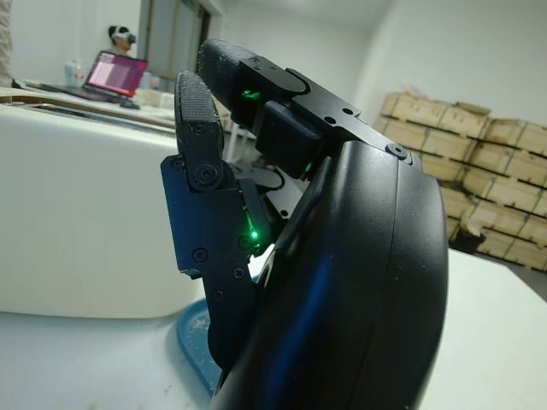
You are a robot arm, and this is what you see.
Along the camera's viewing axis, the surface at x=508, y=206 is 106.0 inches out.
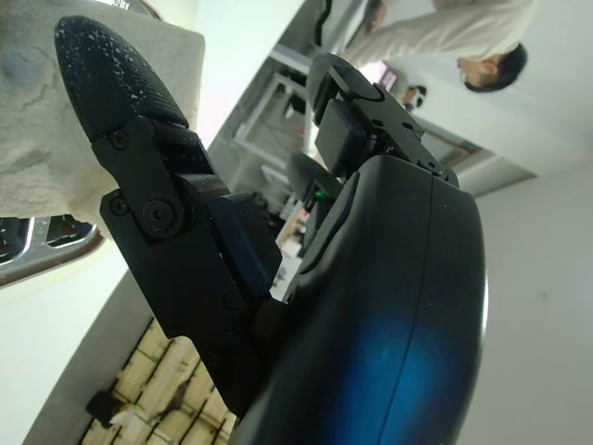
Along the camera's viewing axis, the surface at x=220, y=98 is 22.6 inches out.
